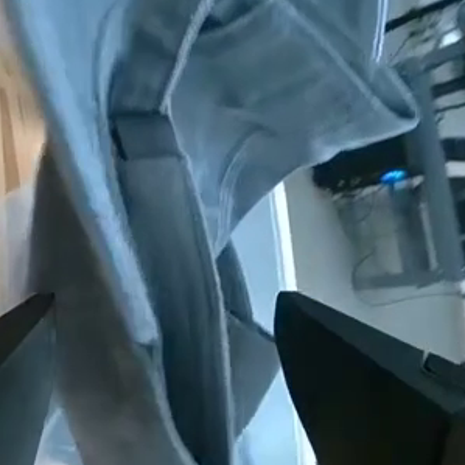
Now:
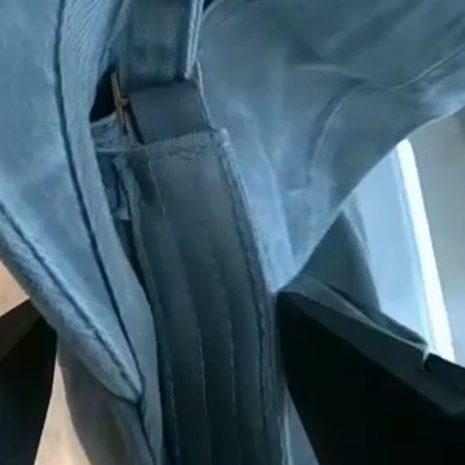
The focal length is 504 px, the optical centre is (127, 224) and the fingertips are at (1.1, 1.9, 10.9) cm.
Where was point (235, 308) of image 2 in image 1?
[191, 296]
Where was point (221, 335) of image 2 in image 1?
[180, 315]
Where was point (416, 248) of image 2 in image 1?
[282, 270]
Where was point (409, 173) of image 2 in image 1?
[281, 206]
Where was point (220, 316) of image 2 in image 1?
[180, 303]
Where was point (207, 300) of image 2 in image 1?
[171, 292]
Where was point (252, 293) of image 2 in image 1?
[205, 284]
